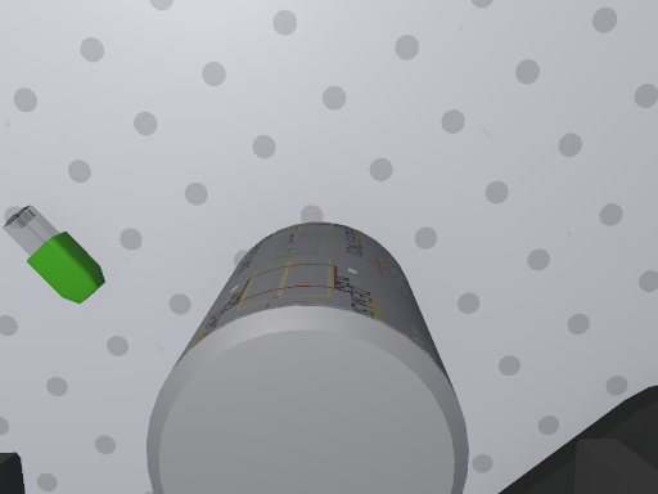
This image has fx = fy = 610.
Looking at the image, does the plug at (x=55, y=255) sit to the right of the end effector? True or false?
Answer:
false
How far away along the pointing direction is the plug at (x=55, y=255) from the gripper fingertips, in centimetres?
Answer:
11.0 cm
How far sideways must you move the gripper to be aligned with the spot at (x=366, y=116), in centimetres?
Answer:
1.8 cm right
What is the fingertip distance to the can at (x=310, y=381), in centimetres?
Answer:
2.2 cm
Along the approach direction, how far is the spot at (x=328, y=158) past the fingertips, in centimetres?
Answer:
12.4 cm
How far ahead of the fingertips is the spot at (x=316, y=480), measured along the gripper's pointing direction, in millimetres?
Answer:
17 mm
